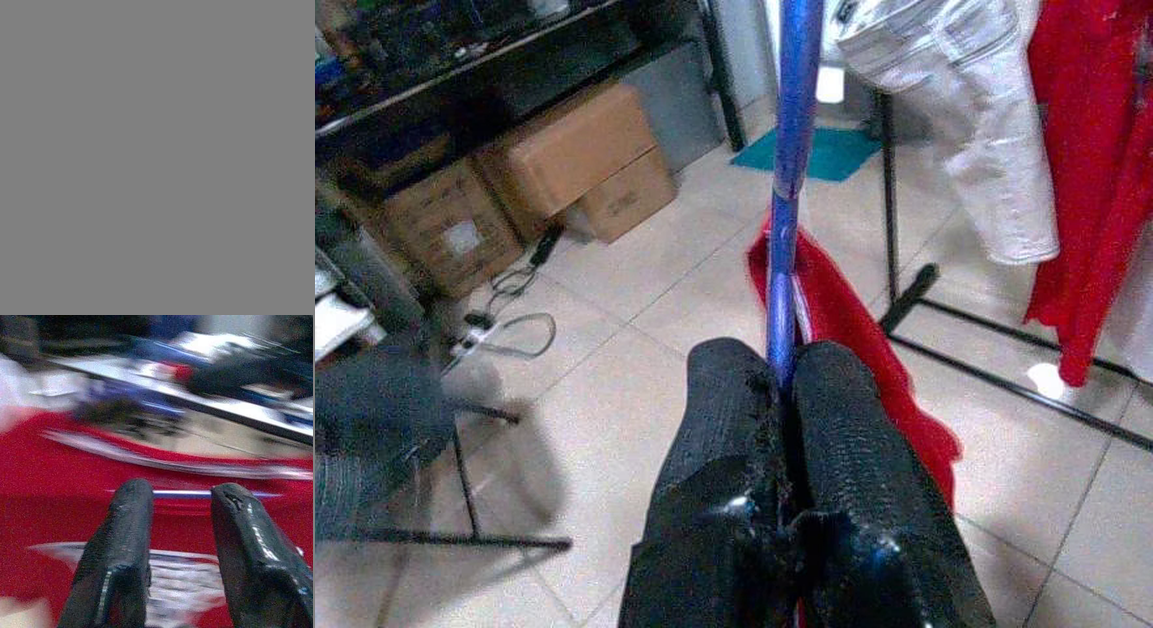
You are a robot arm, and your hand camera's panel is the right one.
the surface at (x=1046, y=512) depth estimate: 81.5 cm
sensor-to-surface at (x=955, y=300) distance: 108.2 cm
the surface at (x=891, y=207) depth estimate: 92.9 cm
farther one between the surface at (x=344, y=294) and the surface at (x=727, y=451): the surface at (x=344, y=294)
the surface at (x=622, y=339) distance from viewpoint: 131.6 cm
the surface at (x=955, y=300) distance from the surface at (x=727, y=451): 111.8 cm
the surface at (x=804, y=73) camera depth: 6.9 cm
